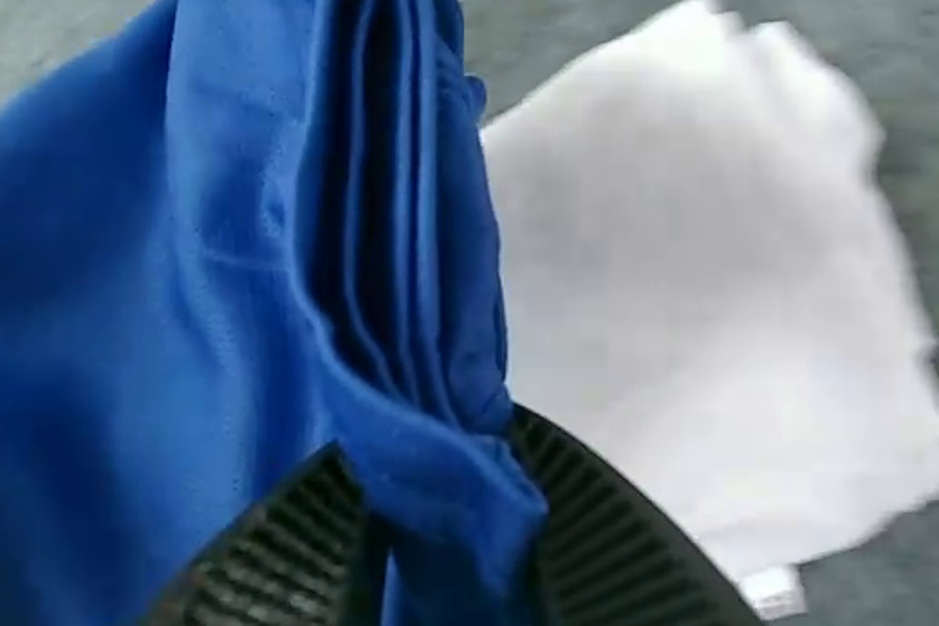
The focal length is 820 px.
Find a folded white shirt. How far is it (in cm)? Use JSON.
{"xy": [703, 309], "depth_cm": 22.4}
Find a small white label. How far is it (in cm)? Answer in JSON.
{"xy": [770, 590], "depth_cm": 21.7}
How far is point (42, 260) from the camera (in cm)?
14.6
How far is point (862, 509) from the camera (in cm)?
20.6
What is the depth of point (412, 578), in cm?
11.4
